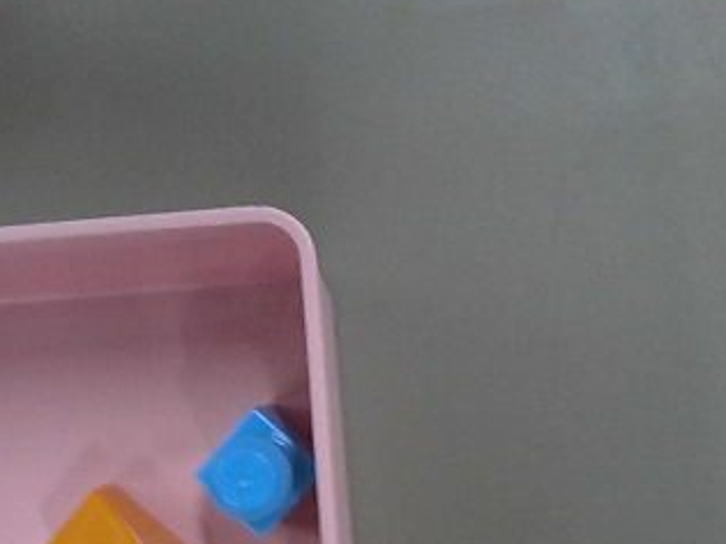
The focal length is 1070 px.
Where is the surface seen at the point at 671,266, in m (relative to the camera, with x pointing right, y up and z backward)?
(0.112, 0.002, -0.382)

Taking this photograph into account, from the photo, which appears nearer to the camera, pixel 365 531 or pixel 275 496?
pixel 275 496

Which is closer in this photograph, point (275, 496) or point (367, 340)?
point (275, 496)

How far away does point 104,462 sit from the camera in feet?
1.30

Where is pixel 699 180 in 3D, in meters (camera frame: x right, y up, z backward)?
(0.122, 0.033, -0.384)

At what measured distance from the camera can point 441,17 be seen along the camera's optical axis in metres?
0.40

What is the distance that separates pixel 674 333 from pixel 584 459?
0.06 m

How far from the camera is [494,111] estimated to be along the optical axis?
1.291 feet

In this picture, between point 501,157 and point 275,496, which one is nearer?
point 275,496

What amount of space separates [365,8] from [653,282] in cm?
14.5

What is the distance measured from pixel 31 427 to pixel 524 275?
0.622 ft

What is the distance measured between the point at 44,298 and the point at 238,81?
0.350ft

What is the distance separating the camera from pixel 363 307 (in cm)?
39.2

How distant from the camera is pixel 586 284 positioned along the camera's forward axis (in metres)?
0.38

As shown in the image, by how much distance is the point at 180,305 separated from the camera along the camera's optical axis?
397 mm

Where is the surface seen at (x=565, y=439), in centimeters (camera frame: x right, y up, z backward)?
(7.4, -6.1, -38.0)

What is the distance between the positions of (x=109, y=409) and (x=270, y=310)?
7.0cm

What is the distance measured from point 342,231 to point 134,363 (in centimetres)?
9.0

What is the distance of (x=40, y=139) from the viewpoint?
1.342 ft

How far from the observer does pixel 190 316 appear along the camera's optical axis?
396mm

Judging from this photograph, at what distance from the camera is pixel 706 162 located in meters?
0.38
